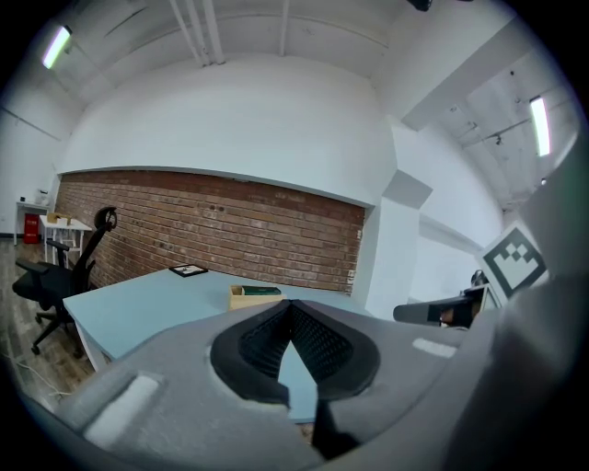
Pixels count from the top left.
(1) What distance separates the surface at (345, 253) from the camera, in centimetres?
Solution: 100.8 cm.
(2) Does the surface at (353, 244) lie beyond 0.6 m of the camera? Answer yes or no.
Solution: Yes.
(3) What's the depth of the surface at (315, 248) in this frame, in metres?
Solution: 0.980 m.
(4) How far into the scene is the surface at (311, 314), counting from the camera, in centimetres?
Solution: 8.4 cm.
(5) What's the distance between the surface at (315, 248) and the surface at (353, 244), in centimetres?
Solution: 31.3 cm.
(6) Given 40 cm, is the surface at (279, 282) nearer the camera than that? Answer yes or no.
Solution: No.
